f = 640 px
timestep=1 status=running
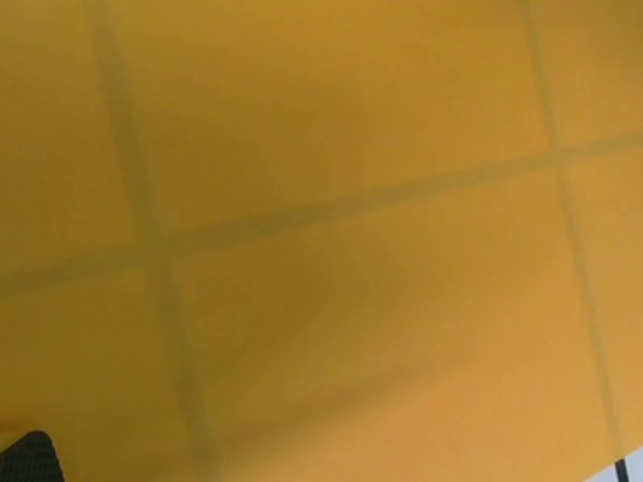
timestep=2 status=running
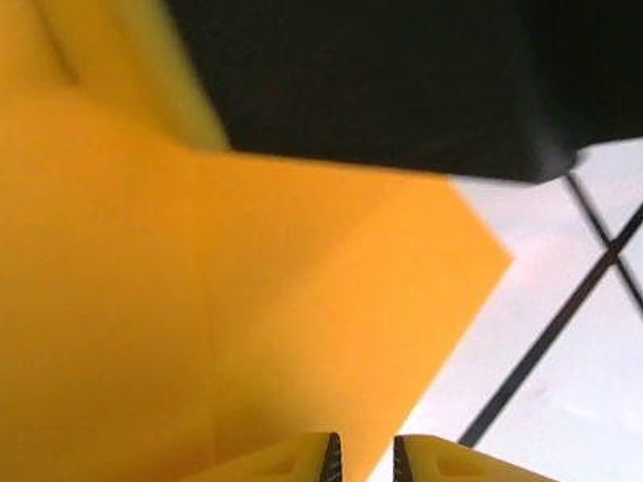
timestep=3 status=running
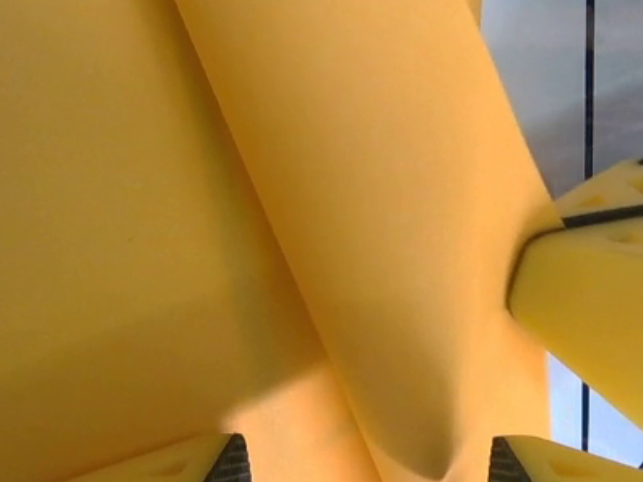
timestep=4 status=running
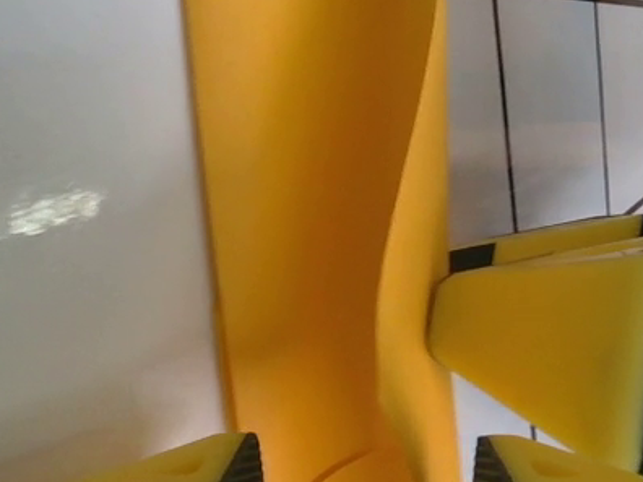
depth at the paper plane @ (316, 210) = 12.7 centimetres
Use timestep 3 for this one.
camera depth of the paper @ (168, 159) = 8.0 centimetres
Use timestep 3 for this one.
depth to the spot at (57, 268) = 7.4 centimetres
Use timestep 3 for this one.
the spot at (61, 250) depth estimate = 7.4 centimetres
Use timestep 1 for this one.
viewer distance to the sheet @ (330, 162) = 12.6 centimetres
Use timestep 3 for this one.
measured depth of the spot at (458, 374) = 9.9 centimetres
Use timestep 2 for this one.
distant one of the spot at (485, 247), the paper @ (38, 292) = The spot at (485, 247)
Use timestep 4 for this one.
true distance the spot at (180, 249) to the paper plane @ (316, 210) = 3.2 centimetres
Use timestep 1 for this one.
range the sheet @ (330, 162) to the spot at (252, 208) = 1.9 centimetres
